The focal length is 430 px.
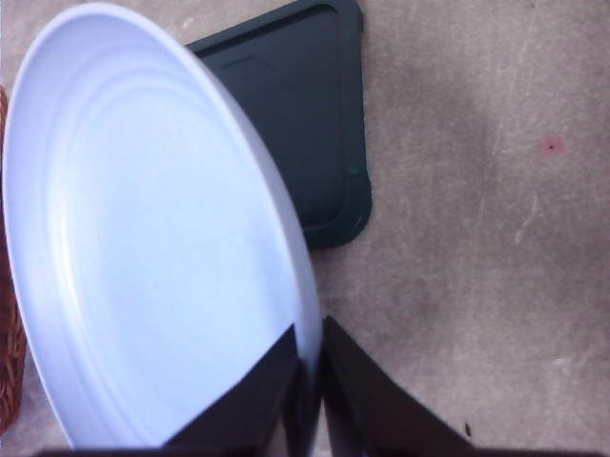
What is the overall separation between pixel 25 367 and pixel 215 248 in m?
0.27

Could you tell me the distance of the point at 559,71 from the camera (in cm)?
20.2

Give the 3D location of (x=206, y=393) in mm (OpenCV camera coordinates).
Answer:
(-41, 64, 166)

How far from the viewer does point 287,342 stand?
0.10m

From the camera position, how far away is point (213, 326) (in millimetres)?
160

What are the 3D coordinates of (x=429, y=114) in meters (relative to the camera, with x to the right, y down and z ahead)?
(0.061, -0.059, 0.227)

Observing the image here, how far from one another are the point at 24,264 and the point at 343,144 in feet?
0.57

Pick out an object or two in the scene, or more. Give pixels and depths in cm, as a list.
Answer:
- light-blue plate (153, 248): 17.8 cm

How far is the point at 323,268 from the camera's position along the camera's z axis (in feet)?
0.77

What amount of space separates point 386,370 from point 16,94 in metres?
0.20

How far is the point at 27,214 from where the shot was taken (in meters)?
0.21

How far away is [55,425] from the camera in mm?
295

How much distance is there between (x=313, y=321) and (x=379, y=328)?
4.82 inches

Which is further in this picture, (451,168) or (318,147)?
(318,147)

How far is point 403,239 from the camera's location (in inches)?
8.57

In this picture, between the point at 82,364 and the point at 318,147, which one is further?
the point at 318,147

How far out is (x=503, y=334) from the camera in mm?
188

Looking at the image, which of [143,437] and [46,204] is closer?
[143,437]
